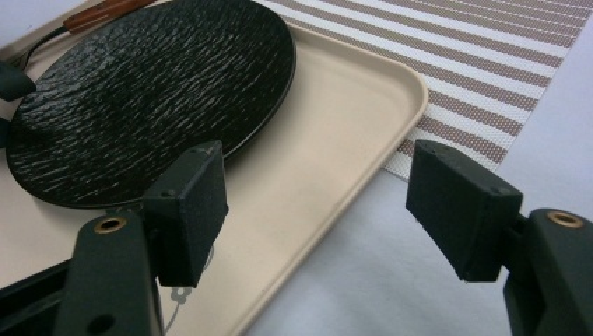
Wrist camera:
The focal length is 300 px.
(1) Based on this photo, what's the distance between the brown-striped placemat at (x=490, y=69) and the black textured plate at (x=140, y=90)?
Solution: About 24.9 cm.
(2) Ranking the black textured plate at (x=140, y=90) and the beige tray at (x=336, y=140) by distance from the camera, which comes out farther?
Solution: The black textured plate.
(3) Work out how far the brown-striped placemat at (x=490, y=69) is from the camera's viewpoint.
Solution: About 20.3 cm.
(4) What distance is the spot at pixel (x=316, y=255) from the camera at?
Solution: About 15.1 cm.
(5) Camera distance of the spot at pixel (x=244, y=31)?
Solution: About 23.9 cm.
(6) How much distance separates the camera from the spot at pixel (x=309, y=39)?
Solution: About 24.0 cm.
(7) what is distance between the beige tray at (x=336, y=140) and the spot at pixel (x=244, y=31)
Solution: About 12.4 cm.
